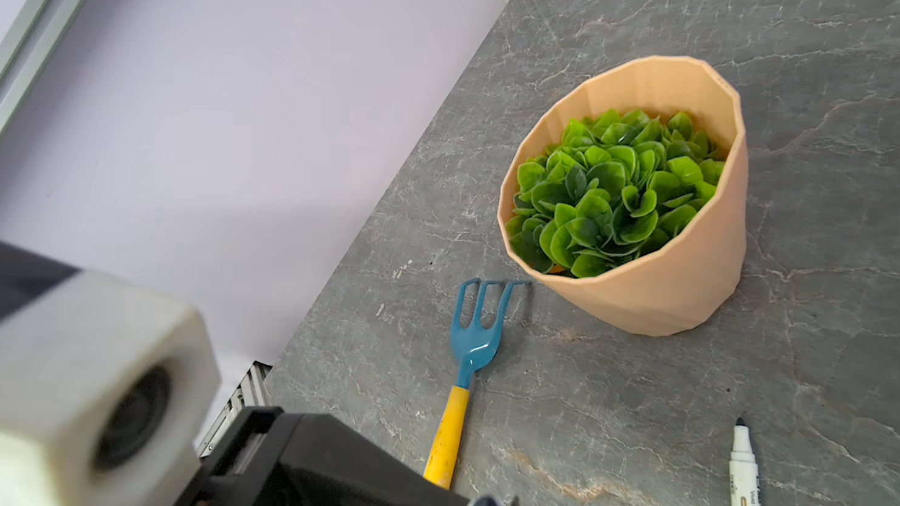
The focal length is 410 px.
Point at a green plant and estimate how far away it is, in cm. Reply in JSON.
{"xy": [616, 187], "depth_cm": 22.8}
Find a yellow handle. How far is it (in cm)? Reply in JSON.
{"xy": [445, 449], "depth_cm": 35.3}
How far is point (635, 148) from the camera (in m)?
0.225
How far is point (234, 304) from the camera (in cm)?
62.9
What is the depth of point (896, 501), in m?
0.197
